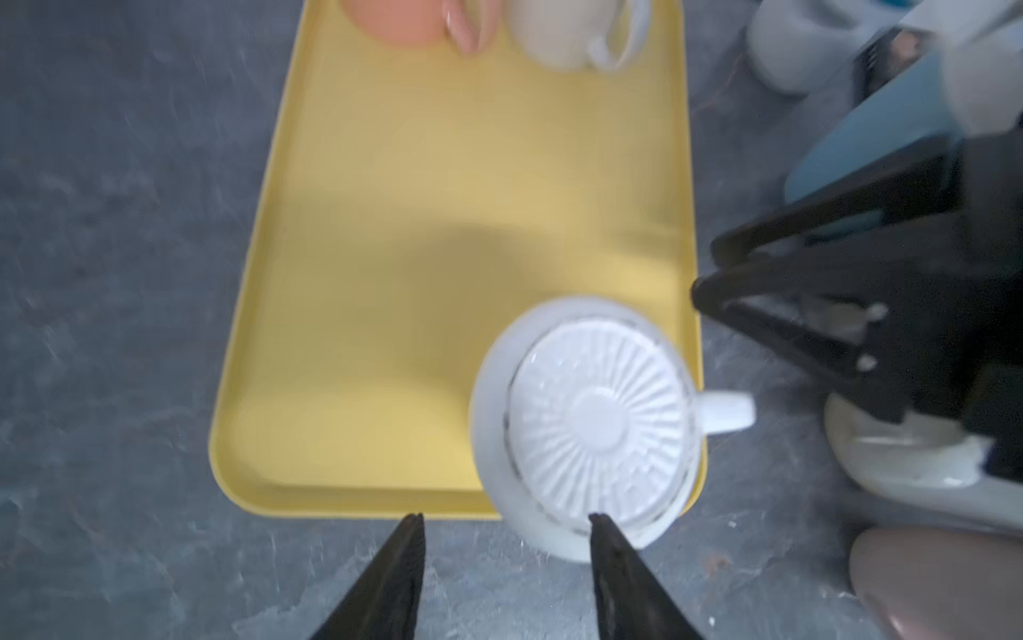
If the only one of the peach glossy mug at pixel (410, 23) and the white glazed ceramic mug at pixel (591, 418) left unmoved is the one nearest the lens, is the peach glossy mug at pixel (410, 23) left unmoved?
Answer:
No.
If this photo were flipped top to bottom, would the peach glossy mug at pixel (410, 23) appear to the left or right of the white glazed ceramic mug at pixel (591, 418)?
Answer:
Left.
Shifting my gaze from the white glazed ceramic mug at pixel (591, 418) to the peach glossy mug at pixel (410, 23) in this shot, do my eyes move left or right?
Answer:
Left.
